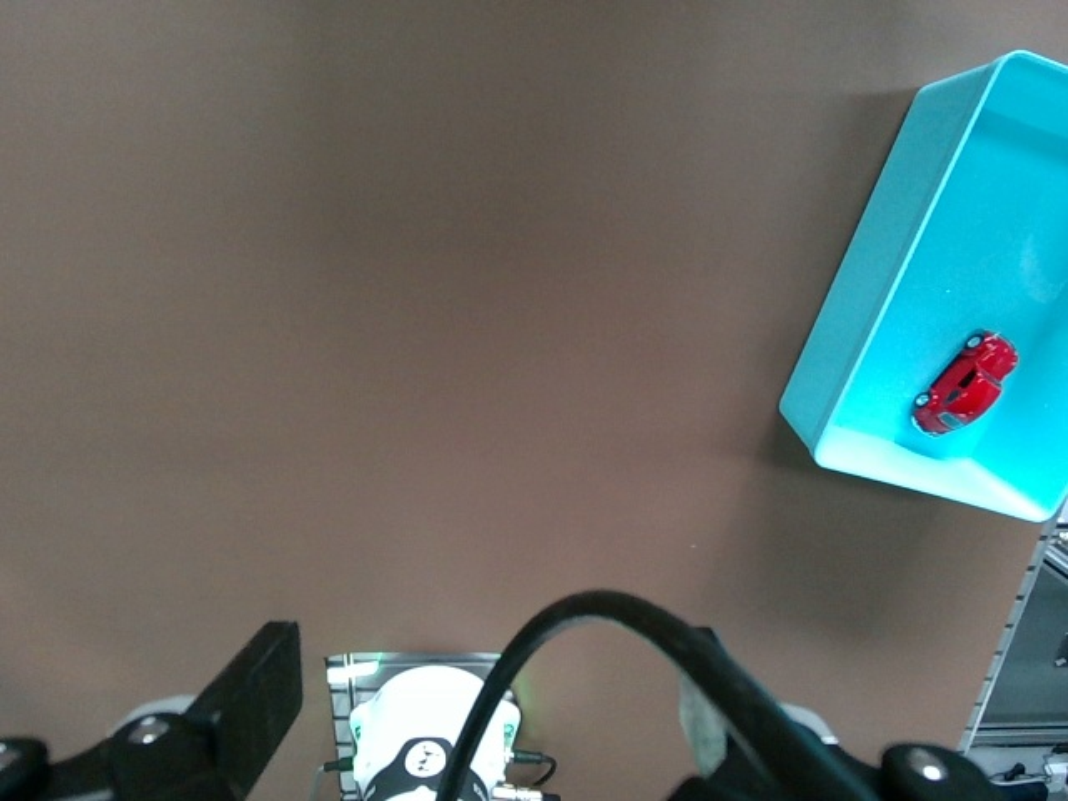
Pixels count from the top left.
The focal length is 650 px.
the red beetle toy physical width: 5.1 centimeters.
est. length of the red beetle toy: 10.5 centimeters.
